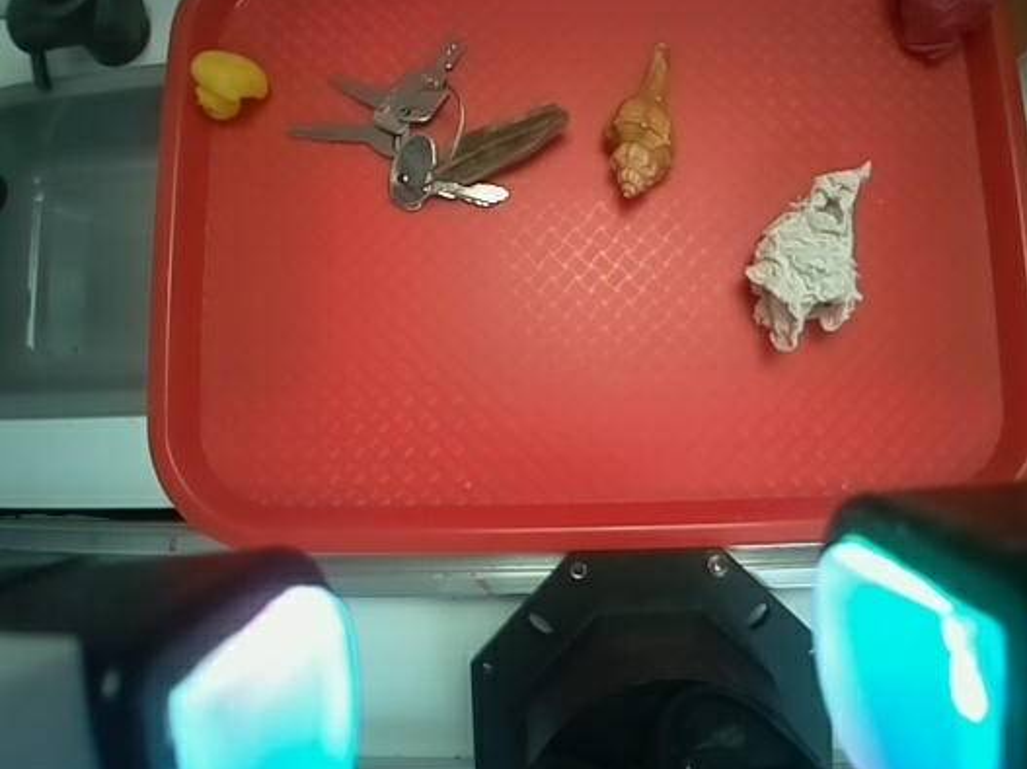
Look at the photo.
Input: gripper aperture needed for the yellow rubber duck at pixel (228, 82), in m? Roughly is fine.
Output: 0.03
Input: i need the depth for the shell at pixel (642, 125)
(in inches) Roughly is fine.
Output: 11
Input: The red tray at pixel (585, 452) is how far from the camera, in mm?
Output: 291
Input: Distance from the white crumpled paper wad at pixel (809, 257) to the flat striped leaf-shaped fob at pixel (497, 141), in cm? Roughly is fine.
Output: 15
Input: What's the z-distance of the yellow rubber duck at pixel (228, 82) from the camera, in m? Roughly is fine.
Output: 0.28
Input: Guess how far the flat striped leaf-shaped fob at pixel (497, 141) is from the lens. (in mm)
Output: 296
